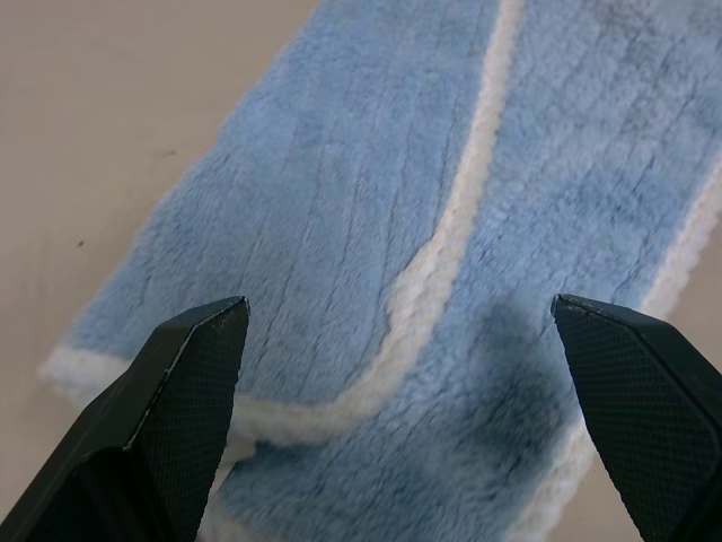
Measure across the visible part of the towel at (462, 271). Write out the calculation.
Physical size ≈ 15.3 cm
Opposite edges: (115, 271), (688, 271)
Size in the image = 688 − 115 = 573 px
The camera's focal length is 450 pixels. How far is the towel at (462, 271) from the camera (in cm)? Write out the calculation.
Distance = focal length × physical size / size in the image = 450 × 15.3 / 573 = 12.0 cm
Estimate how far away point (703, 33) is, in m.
0.132
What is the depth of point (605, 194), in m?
0.118
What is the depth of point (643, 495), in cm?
7.1
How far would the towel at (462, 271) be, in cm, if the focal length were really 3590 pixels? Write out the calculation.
Distance = focal length × physical size / size in the image = 3590 × 15.3 / 573 = 95.9 cm
